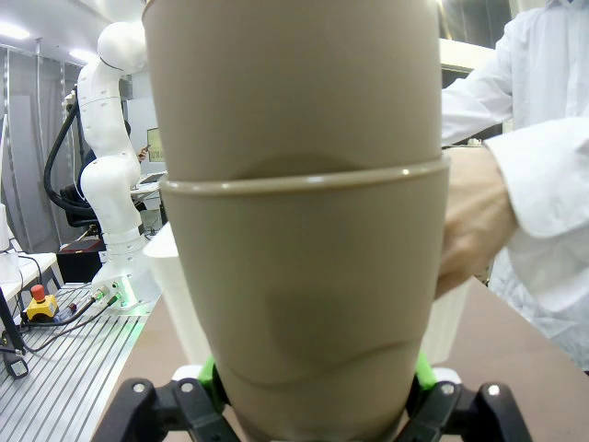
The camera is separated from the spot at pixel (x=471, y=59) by 505 cm.
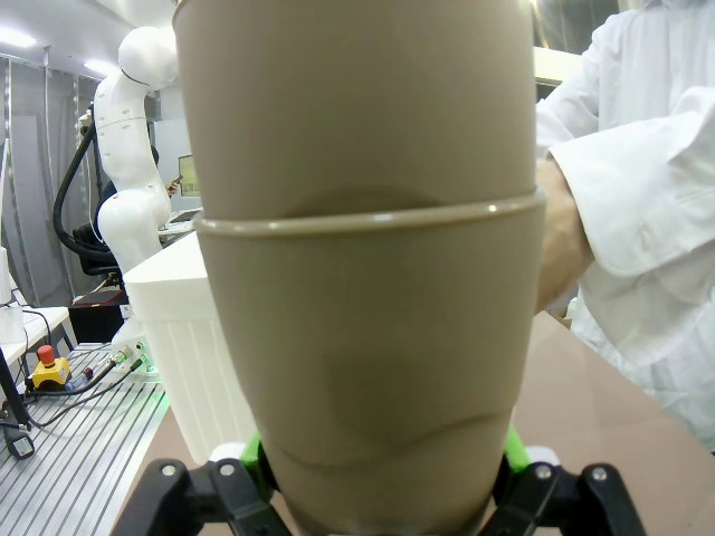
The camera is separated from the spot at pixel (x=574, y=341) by 55 cm.
